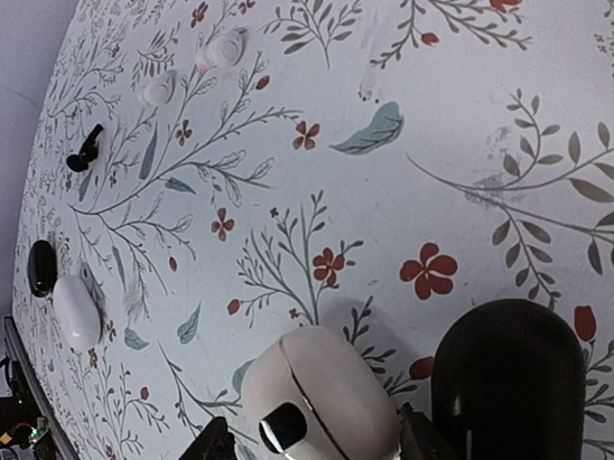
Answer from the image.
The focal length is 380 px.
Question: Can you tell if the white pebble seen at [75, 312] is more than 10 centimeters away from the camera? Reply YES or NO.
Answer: YES.

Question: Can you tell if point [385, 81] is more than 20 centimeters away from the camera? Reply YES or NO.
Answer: NO.

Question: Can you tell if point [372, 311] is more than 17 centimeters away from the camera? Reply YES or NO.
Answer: NO.

